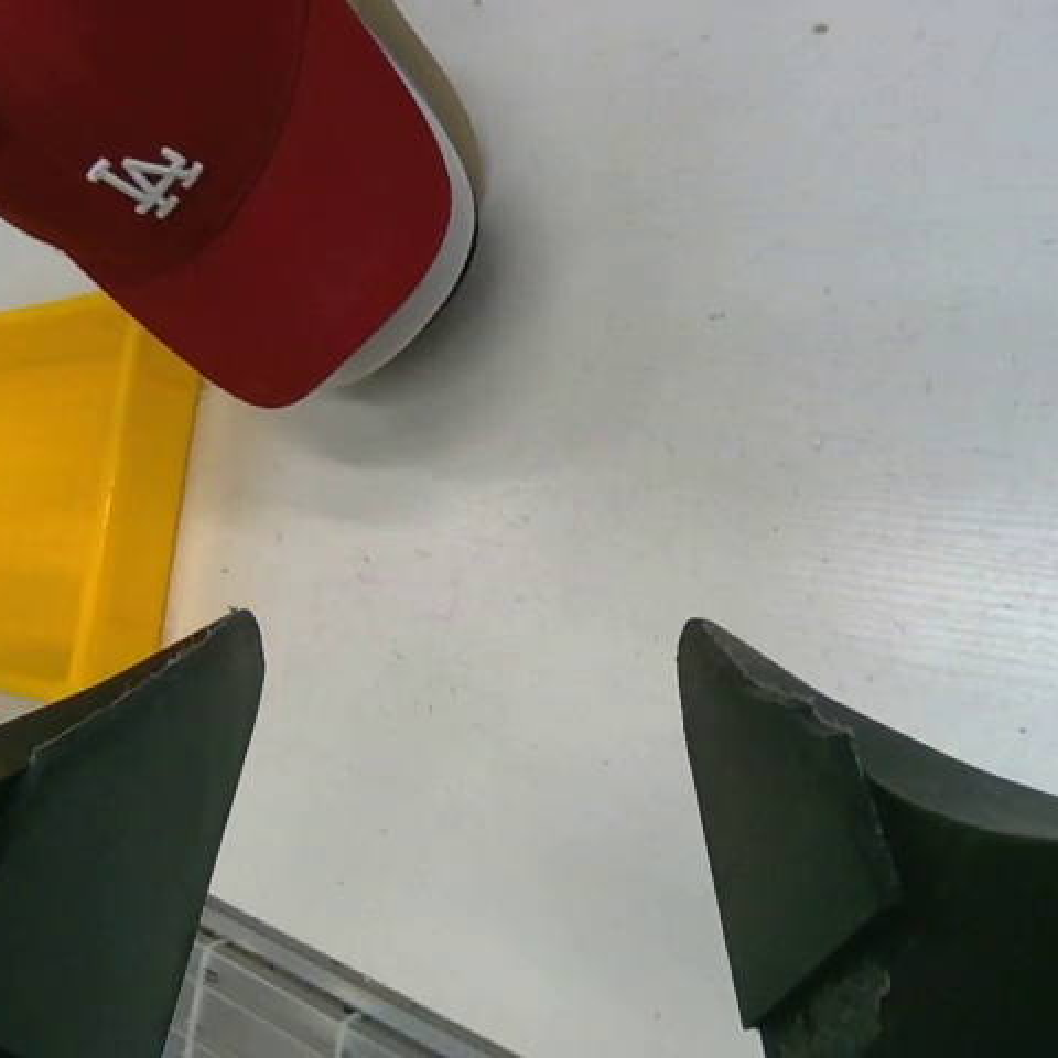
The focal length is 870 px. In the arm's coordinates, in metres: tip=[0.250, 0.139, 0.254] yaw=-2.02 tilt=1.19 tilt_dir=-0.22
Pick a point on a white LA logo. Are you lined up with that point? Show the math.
White LA logo: pixel (146, 181)
Where the gripper would land, going straight down: (778, 708)
Error right in the picture ≈ -0.179 m
Error up in the picture ≈ 0.191 m
Picture right, in the arm's axes = (cos(yaw), sin(yaw)) = (cos(-2.02), sin(-2.02)) = (-0.434, -0.901)
Picture up, in the arm's axes = (-sin(yaw), cos(yaw)) = (0.901, -0.434)
Move = error right × picture right + error up × picture up = -0.179 × (-0.434, -0.901) + 0.191 × (0.901, -0.434) = (0.250, 0.078) m
Goal = tip + move = (0.250, 0.139) + (0.250, 0.078) = (0.500, 0.217) m
Distance to move = √(0.250² + 0.078²) = 0.262 m
Lined up (within 0.02 m)? 0.262 ≥ 0.02, so no
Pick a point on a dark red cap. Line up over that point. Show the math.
Dark red cap: pixel (241, 166)
Where the gripper would land, going straight down: (778, 708)
Error right in the picture ≈ -0.154 m
Error up in the picture ≈ 0.203 m
Picture right, in the arm's axes = (cos(yaw), sin(yaw)) = (cos(-2.02), sin(-2.02)) = (-0.434, -0.901)
Picture up, in the arm's axes = (-sin(yaw), cos(yaw)) = (0.901, -0.434)
Move = error right × picture right + error up × picture up = -0.154 × (-0.434, -0.901) + 0.203 × (0.901, -0.434) = (0.250, 0.051) m
Goal = tip + move = (0.250, 0.139) + (0.250, 0.051) = (0.500, 0.190) m
Distance to move = √(0.250² + 0.051²) = 0.255 m
Lined up already (within 0.02 m)? 0.255 ≥ 0.02, so no
